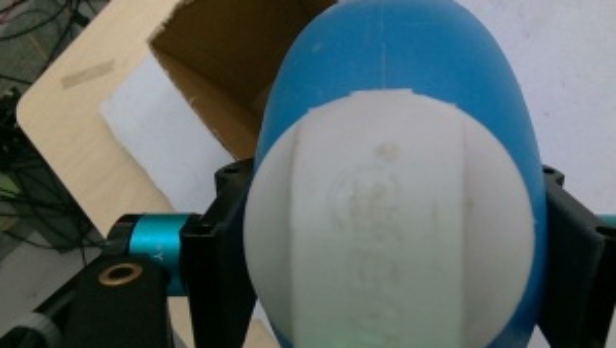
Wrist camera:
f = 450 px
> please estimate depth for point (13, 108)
About 117.9 cm.
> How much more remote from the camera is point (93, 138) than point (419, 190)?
About 40.4 cm.
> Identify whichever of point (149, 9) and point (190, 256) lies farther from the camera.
Point (149, 9).
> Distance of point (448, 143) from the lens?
About 6.0 cm.
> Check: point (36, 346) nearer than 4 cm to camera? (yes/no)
No.
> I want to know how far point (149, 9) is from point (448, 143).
About 46.4 cm.
